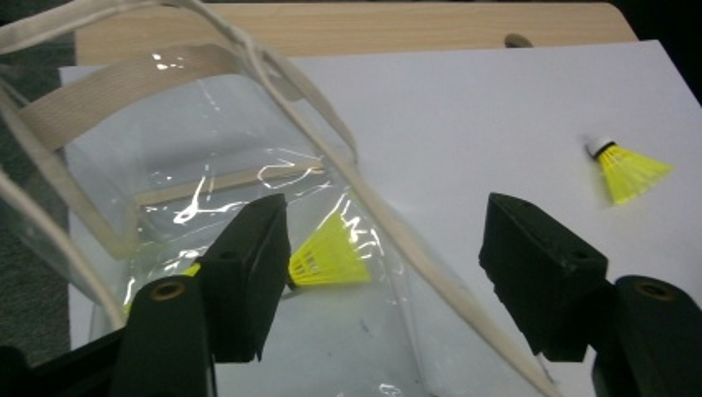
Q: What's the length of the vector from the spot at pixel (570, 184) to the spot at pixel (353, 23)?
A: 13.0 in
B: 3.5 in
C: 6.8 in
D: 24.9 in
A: A: 13.0 in
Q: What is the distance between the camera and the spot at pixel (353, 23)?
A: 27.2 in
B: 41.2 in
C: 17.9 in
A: C: 17.9 in
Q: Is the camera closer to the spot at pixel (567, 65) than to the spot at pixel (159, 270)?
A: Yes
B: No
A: B: No
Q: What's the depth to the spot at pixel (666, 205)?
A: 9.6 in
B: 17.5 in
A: B: 17.5 in
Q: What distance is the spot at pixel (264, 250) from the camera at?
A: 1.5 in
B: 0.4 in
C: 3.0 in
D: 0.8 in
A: C: 3.0 in
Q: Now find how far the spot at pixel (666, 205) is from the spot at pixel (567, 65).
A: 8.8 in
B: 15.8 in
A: A: 8.8 in
